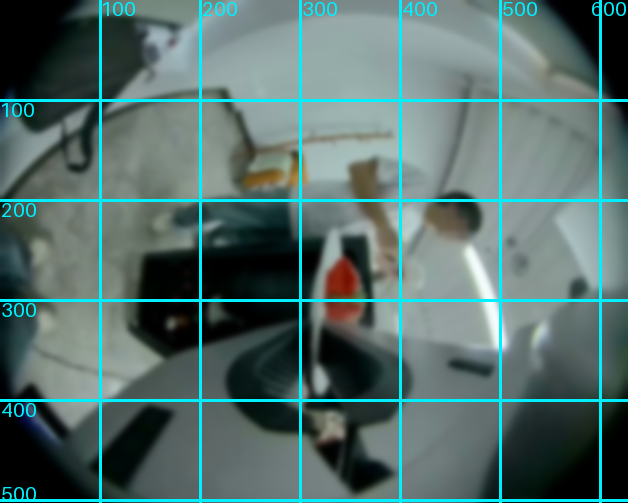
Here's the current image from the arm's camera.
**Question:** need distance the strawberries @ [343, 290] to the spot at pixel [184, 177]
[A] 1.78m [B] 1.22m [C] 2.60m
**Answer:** B

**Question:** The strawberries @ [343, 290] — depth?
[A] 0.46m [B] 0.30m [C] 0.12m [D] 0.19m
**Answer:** C

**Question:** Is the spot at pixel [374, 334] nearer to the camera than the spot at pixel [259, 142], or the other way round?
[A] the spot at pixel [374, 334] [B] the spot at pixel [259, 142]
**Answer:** A

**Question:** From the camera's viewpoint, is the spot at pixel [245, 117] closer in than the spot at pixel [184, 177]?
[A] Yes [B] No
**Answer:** B

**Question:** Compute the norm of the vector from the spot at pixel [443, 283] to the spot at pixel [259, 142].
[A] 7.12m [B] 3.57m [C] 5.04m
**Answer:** B

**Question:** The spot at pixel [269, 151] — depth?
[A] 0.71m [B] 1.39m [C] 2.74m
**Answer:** B

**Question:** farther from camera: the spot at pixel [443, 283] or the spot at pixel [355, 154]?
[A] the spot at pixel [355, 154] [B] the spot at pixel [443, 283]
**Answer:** B

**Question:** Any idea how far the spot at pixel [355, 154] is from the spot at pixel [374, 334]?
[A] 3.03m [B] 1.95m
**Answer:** B

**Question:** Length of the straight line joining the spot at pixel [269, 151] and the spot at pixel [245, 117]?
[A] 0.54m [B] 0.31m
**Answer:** A

